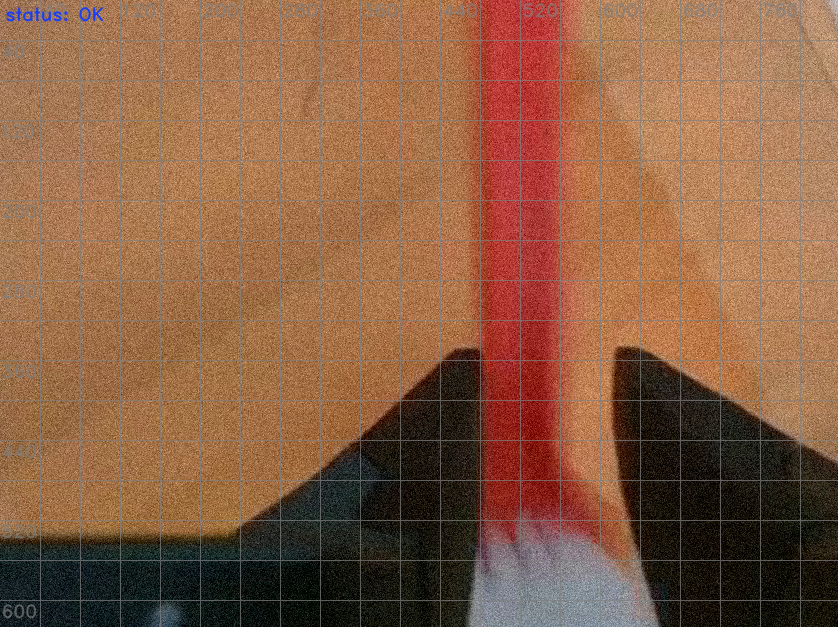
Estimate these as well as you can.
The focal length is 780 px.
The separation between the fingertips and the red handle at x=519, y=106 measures 99 mm.
